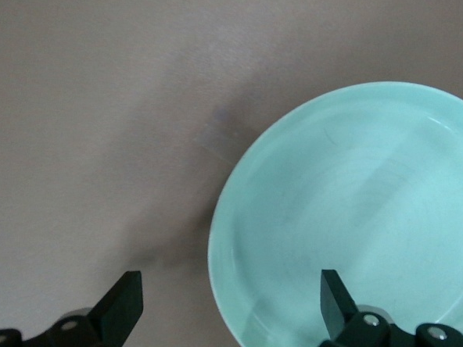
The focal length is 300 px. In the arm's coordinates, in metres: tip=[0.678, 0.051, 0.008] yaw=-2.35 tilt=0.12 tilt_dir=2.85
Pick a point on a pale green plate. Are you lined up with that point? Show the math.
Pale green plate: pixel (370, 184)
Spot straight below the gripper: (231, 277)
Offset right in the picture ≈ 0.080 m
Offset up in the picture ≈ 0.045 m
Picture right, in the arm's axes = (cos(yaw), sin(yaw)) = (cos(-2.35), sin(-2.35)) = (-0.703, -0.711)
Picture up, in the arm's axes = (-sin(yaw), cos(yaw)) = (0.711, -0.703)
Move = offset right × picture right + offset up × picture up = 0.080 × (-0.703, -0.711) + 0.045 × (0.711, -0.703) = (-0.024, -0.089) m
Target = tip + move = (0.678, 0.051) + (-0.024, -0.089) = (0.654, -0.038) m
Distance to move = √((-0.024)² + (-0.089)²) = 0.092 m
Lined up (within 0.02 m)? 0.092 ≥ 0.02, so no
